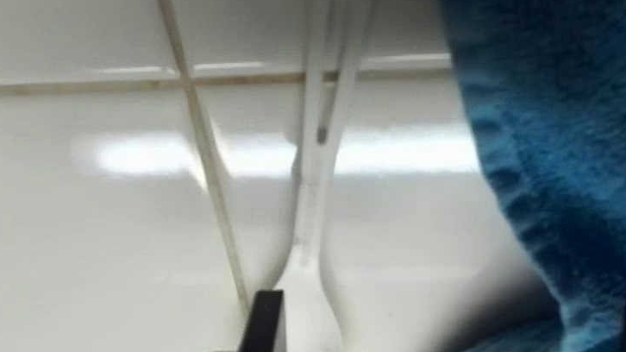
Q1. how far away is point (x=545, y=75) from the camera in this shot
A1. It's roughly 5.4 in from the lens.

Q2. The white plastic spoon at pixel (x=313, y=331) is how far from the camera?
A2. About 7.8 in.

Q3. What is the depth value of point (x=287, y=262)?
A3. Maybe 7.2 in.

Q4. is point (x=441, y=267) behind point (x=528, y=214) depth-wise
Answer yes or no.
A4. yes

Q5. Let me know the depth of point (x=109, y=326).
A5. 8.3 in from the camera.

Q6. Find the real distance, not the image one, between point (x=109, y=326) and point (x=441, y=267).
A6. They're about 4.4 in apart.

